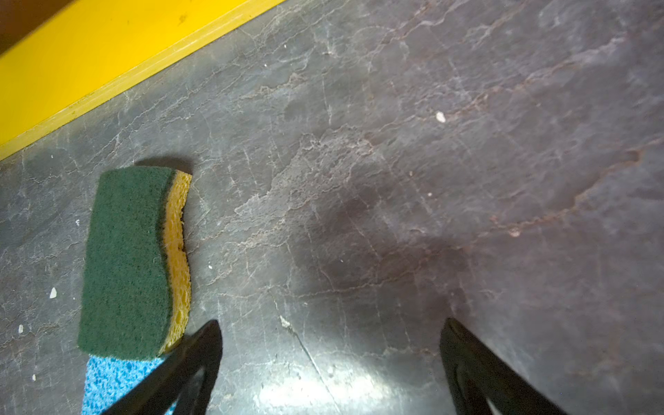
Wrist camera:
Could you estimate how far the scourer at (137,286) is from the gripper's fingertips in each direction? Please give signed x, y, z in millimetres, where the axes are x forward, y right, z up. [48, -114, 2]
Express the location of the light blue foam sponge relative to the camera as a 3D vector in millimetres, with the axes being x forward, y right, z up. [147, -134, -103]
